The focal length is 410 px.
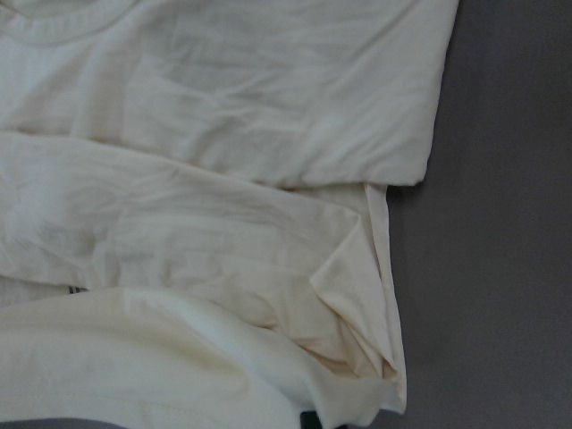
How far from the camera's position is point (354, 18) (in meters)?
0.247

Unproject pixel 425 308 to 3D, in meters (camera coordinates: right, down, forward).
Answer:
(0.090, 0.062, 0.267)

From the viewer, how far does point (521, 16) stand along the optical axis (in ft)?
0.727

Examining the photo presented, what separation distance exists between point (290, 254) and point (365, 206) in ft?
0.198

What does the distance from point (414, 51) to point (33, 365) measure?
306 mm

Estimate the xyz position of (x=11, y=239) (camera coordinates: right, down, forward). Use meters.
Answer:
(-0.243, 0.023, 0.362)

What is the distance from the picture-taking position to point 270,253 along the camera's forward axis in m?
0.288

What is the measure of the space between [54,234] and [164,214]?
0.364 feet

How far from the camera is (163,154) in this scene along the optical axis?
29.8 cm

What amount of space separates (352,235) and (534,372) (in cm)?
13.9

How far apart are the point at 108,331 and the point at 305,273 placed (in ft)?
0.426

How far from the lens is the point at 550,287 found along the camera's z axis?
243 millimetres

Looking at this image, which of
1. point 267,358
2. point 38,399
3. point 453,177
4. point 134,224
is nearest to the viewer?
point 267,358

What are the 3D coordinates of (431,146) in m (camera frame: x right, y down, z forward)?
(0.086, -0.040, 0.248)

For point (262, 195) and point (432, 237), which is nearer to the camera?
point (432, 237)

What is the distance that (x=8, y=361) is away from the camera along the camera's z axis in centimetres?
26.7

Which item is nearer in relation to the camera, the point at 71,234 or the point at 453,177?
the point at 453,177

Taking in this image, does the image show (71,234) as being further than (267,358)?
Yes

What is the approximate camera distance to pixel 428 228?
257 mm

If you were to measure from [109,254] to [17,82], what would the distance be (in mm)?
154

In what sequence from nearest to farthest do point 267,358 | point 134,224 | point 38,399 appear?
point 267,358 < point 38,399 < point 134,224

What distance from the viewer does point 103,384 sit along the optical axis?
0.256 metres

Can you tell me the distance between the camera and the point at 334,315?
0.281 m
